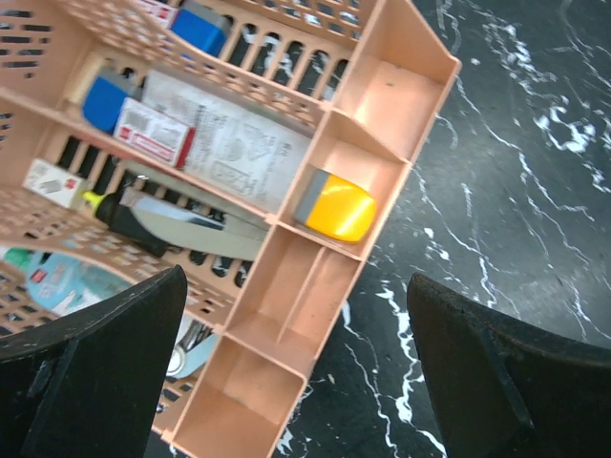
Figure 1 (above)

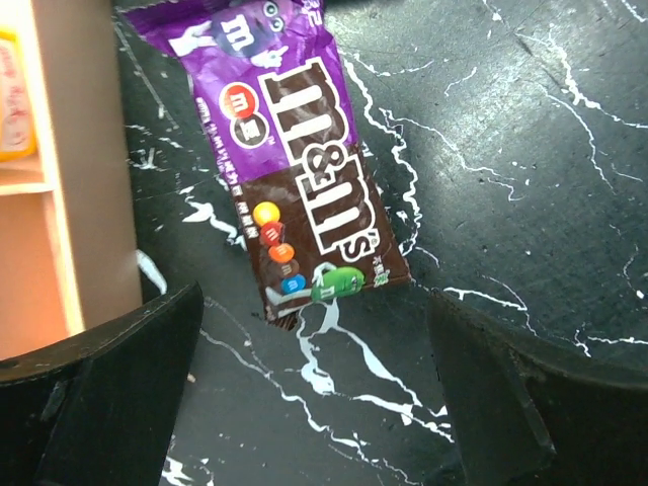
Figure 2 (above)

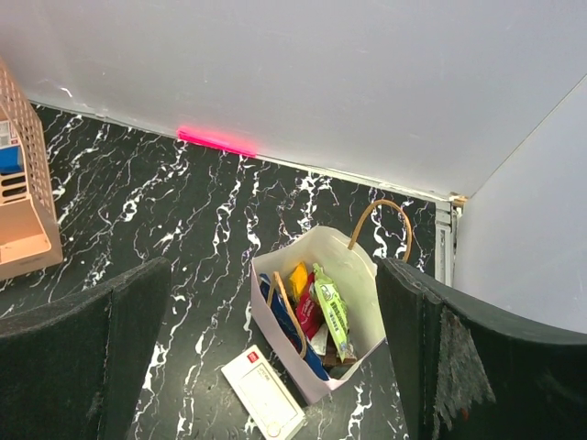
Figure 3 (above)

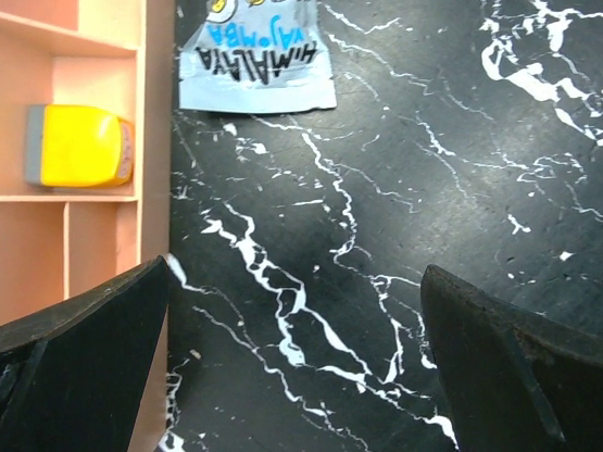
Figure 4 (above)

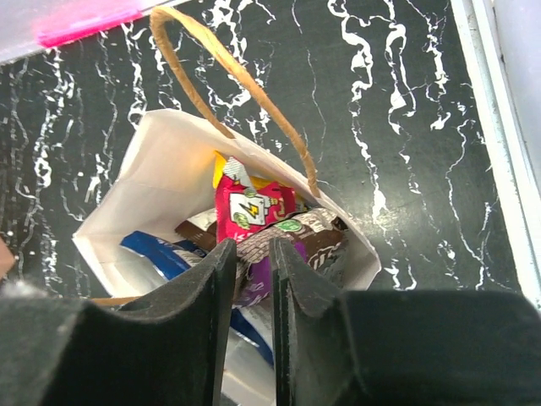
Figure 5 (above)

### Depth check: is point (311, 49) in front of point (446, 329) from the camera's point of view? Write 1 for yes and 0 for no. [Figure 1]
0

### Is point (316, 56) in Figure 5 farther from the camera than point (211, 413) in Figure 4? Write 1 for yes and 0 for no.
1

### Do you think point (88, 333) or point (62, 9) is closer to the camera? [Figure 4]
Point (88, 333)

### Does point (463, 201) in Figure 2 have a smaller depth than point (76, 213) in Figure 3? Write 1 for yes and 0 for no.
1

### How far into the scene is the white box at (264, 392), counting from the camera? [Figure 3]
~457 millimetres

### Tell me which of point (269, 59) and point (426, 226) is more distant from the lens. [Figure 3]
Point (426, 226)

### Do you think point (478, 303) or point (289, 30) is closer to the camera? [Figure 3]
Point (478, 303)

